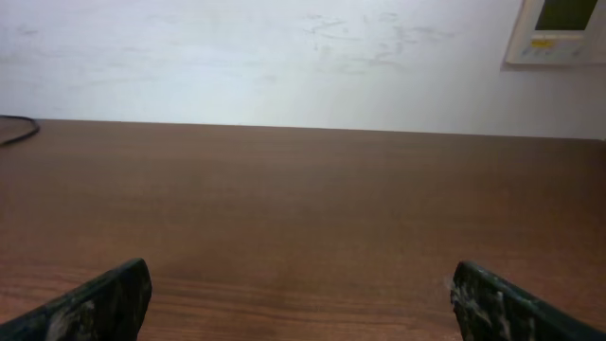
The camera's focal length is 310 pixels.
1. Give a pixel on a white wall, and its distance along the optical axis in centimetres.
(283, 57), 57.8cm
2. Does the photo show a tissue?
No
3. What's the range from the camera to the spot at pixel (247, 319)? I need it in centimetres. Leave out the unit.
27.0
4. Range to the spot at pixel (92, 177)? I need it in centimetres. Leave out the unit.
46.9
